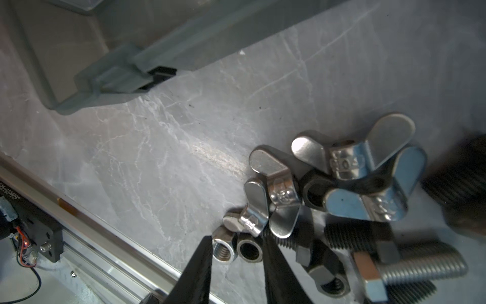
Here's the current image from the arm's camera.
In a horizontally mirrored copy of this shot, the silver bolt @ 420,262 sits on which side of the black nut @ 249,251, left or right? Answer: left
After swapping the silver bolt @ 420,262 with the black nut @ 249,251, is the silver bolt @ 420,262 on the left or right side of the black nut @ 249,251, as seen by the camera? Answer: left
